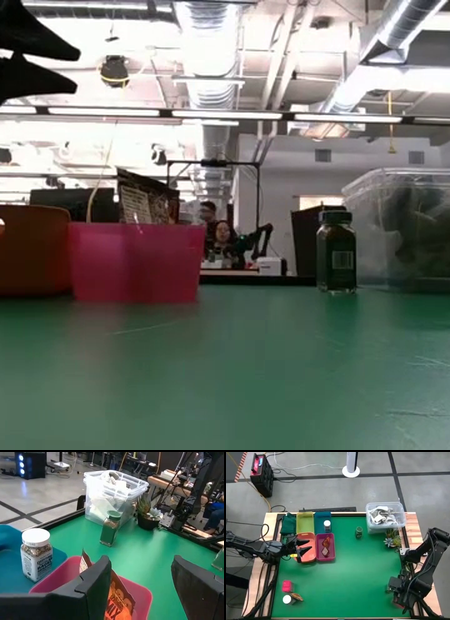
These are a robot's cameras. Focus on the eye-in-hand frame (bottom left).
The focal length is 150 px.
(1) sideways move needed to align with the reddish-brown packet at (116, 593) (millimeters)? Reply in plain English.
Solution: To be in line with the reddish-brown packet at (116, 593), the fingertips should slide 26 mm to the left.
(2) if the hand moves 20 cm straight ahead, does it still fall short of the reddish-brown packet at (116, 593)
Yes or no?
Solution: No
